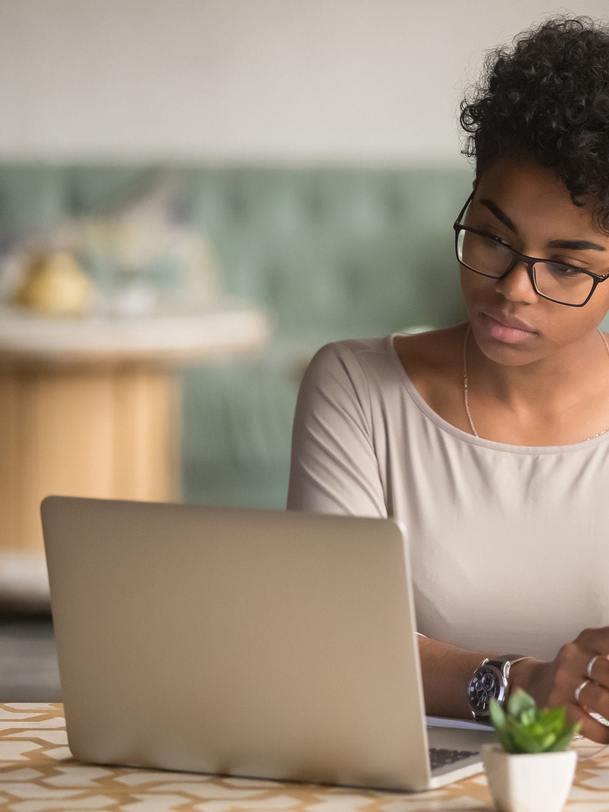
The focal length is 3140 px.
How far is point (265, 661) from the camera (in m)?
2.190
